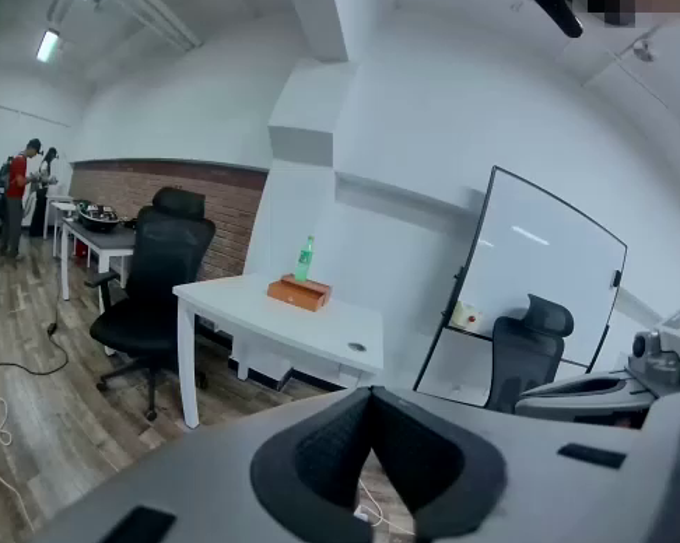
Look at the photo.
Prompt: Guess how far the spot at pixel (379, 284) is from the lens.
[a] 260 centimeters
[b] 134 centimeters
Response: [b]

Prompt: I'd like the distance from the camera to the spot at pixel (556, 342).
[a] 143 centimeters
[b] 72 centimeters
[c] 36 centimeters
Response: [b]

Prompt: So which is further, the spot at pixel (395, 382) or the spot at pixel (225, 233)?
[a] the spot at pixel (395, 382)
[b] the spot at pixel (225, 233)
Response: [b]

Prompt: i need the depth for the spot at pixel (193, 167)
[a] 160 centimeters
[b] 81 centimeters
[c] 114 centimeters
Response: [a]

